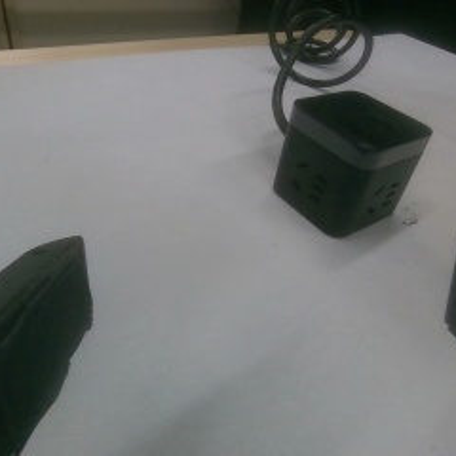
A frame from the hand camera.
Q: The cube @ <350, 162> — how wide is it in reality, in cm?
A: ~7.8 centimeters
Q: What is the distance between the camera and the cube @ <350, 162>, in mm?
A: ~201 millimeters
